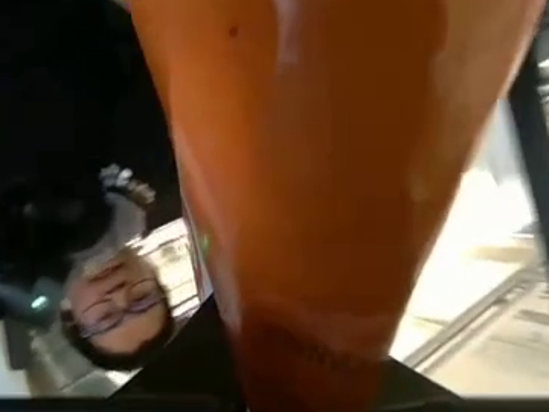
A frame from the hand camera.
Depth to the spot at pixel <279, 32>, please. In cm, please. 5.7 cm
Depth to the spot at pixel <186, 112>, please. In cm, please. 6.6 cm
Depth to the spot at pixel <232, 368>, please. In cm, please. 6.6 cm
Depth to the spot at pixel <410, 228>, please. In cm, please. 6.3 cm
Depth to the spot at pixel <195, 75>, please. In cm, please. 6.4 cm
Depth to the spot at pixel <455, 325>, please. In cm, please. 308.4 cm
